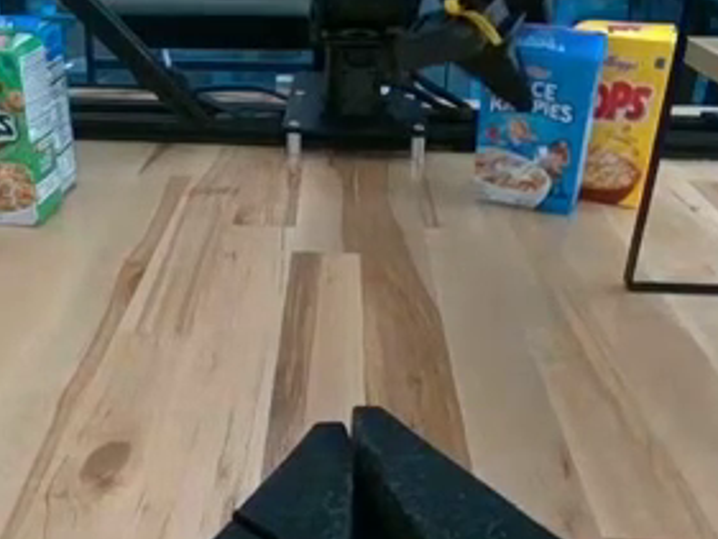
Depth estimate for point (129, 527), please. 0.308 m
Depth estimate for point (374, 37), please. 0.707 m
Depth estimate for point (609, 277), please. 0.531 m
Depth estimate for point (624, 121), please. 0.617 m
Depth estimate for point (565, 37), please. 0.575 m
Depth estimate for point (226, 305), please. 0.469 m
